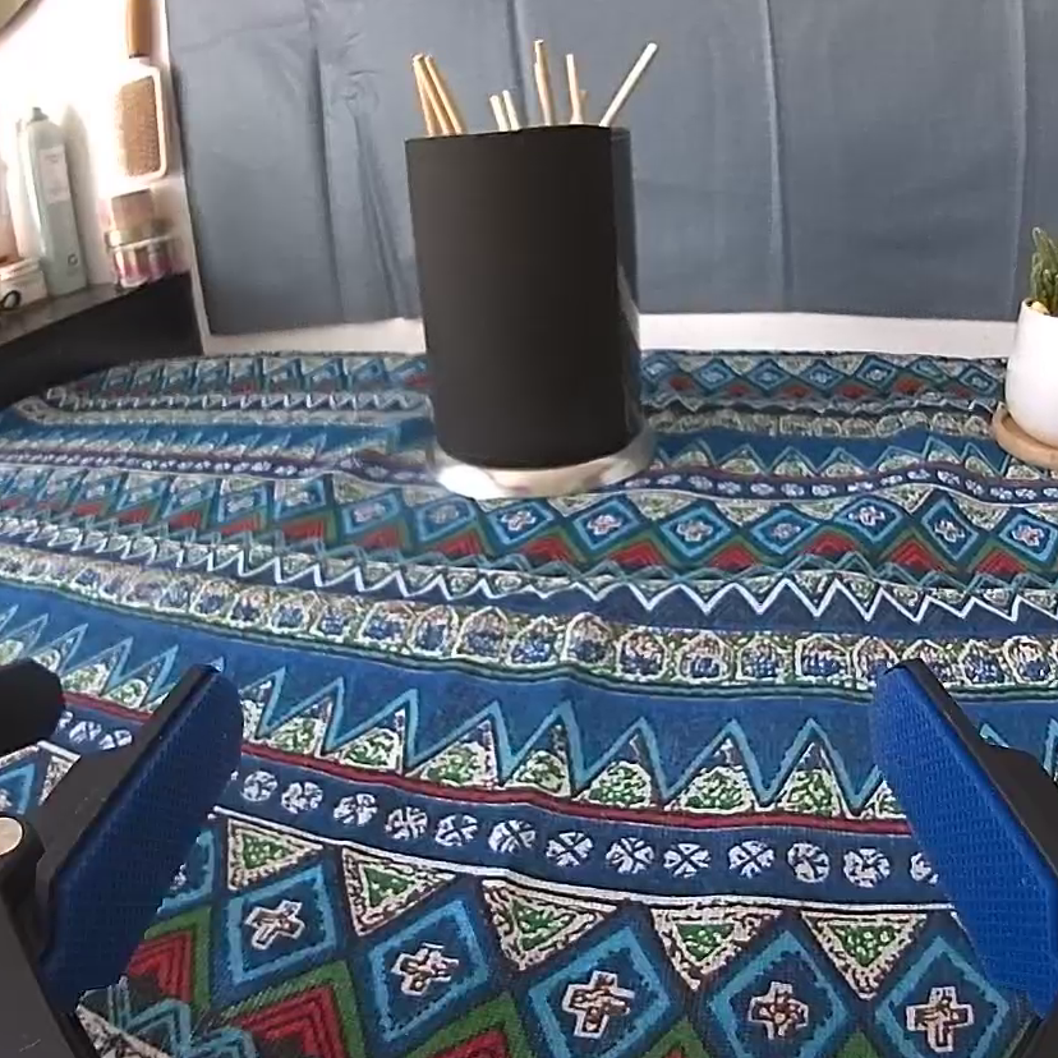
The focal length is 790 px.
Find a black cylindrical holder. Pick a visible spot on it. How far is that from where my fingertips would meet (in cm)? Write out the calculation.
Where the fingertips would meet: pixel (552, 667), depth ≈ 12.9 cm
Black cylindrical holder: pixel (523, 220), depth ≈ 32.3 cm
Ahead = object depth − fingertip depth = 32.3 − 12.9 = 19.4 cm
Right of the fingertips ≈ -1.1 cm
Down from the fingertips ≈ -13.4 cm
Distance = √(ahead² + right² + down²) = √(19.4² + (-1.1)² + (-13.4)²) = 23.6 cm
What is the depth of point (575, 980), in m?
0.138
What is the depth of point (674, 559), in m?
0.300
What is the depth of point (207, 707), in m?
0.097
